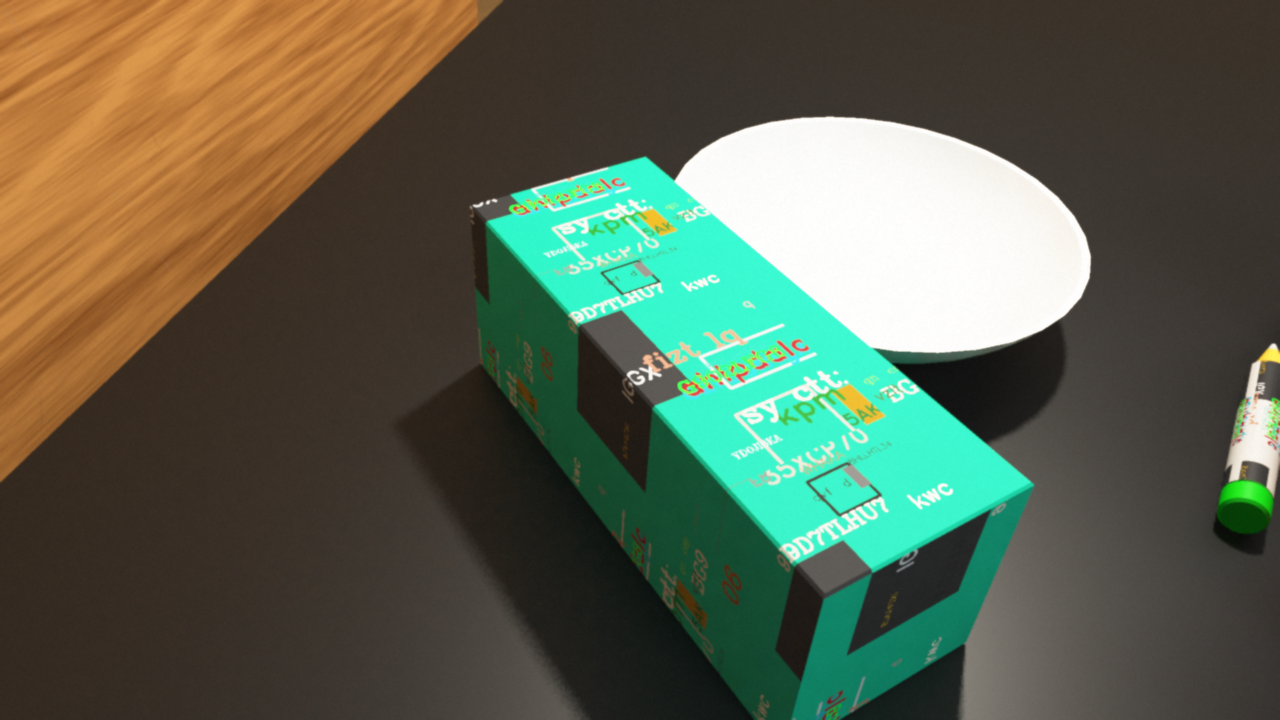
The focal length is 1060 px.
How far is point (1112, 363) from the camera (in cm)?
42.7
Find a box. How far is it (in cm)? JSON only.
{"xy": [739, 441], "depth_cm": 28.1}
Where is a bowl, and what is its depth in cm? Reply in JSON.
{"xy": [899, 232], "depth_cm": 48.4}
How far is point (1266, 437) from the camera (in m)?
0.375
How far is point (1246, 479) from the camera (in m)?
0.359
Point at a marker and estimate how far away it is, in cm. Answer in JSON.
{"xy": [1254, 450], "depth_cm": 37.0}
